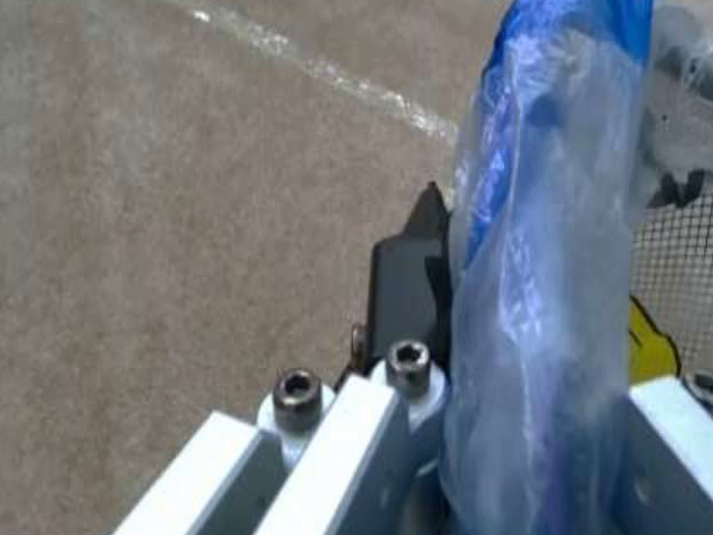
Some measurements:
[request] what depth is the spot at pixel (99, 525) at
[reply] Around 379 millimeters.
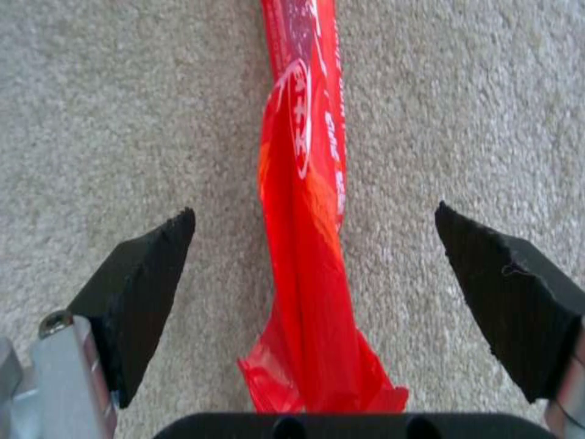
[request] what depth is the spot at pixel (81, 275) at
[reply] Around 137 millimeters.
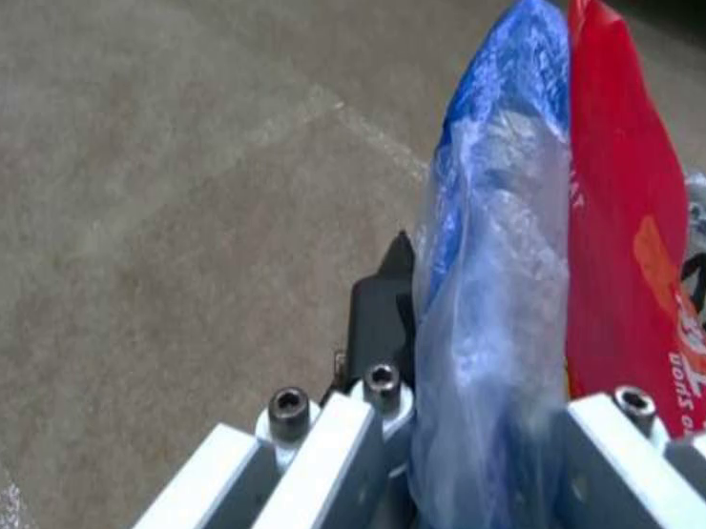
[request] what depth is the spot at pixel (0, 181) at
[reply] Around 603 millimeters.
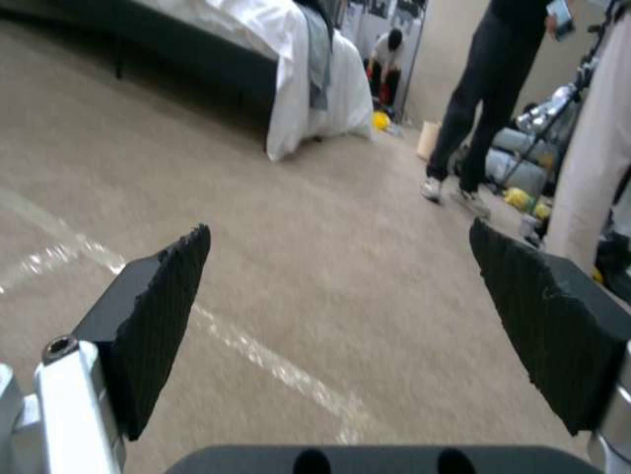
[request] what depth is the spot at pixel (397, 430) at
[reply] Around 581 millimeters.
